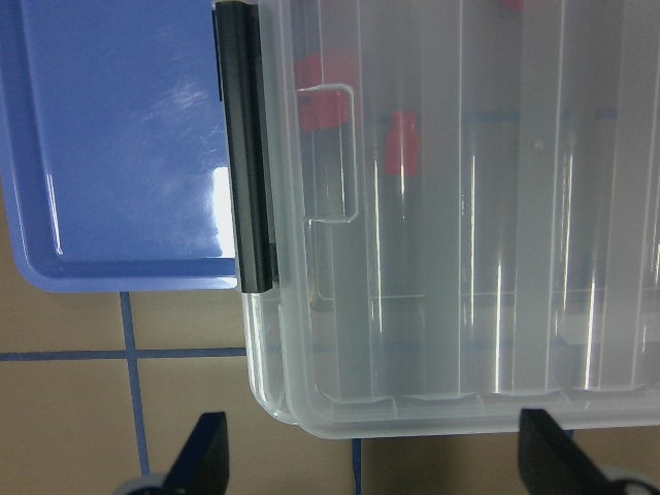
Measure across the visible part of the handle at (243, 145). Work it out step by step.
Real size: about 2.3 cm
Endpoints: (228, 147), (266, 144)
Apparent size = sqrt((266 - 228)^2 + (147 - 144)^2) = 38 px
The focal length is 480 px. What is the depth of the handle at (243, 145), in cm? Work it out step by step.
Depth = focal length * real size / apparent size = 480 * 2.3 / 38 = 29.1 cm
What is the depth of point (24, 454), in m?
0.537
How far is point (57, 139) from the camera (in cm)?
46.0
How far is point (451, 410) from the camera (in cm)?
33.3
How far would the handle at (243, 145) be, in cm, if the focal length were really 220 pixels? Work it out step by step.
Depth = focal length * real size / apparent size = 220 * 2.3 / 38 = 13.3 cm
